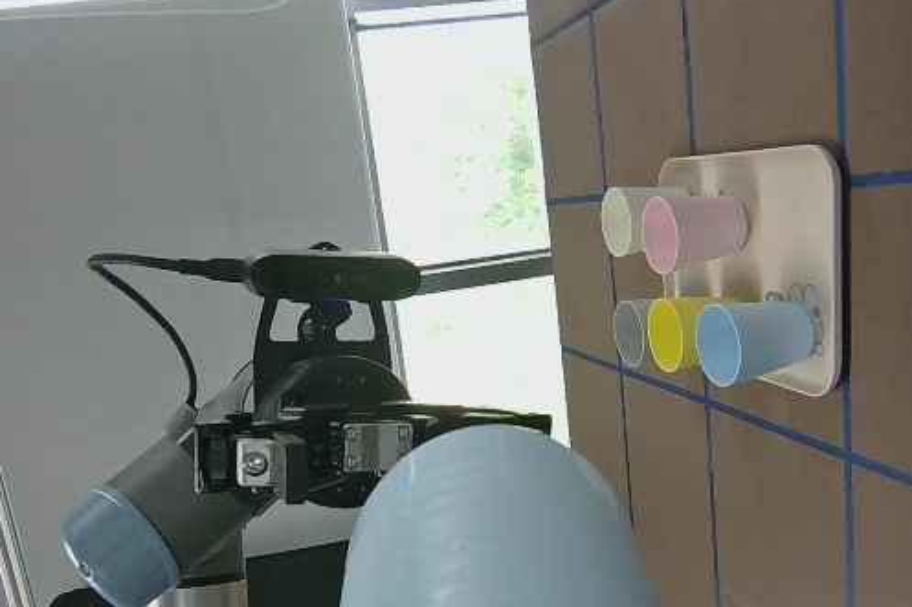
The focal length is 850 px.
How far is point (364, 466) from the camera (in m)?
0.35
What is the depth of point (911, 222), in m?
0.63
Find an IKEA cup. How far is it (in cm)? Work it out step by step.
Location: (670, 316)
Edge pixels: (690, 297), (690, 365)
Apparent span = 365 - 297 = 68 px
True span ≈ 6.9 cm
Distance = focal length · true span / apparent span = 850 · 6.9 / 68 = 86.2 cm
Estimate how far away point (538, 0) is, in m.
1.27
